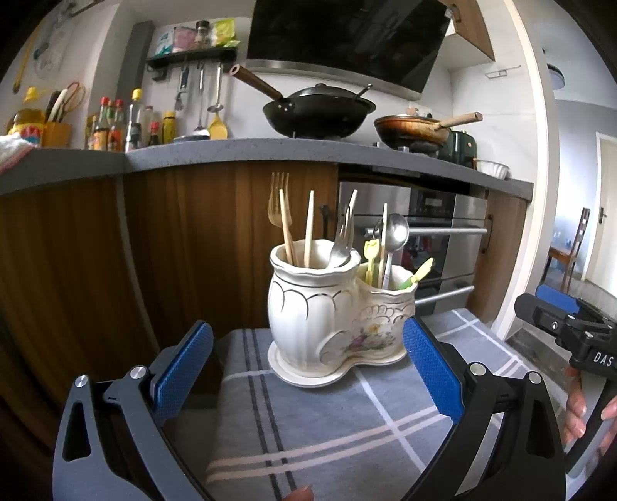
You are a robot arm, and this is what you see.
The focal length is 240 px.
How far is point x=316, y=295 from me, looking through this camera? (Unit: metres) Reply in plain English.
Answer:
Measured from the camera, point x=316, y=295 is 0.199 metres away.
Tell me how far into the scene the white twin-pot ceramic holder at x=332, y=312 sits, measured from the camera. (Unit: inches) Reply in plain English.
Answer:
Seen from the camera, the white twin-pot ceramic holder at x=332, y=312 lies at a depth of 8.0 inches.
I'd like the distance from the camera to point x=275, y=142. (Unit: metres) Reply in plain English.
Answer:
Point x=275, y=142 lies at roughly 0.410 metres from the camera.
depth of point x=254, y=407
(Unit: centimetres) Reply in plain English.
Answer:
In this image, the depth of point x=254, y=407 is roughly 21.4 centimetres.
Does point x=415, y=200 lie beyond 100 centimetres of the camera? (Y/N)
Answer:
N.
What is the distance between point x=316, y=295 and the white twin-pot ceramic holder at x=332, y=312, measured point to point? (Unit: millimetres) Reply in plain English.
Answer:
The white twin-pot ceramic holder at x=332, y=312 lies at a distance from point x=316, y=295 of about 22 millimetres.
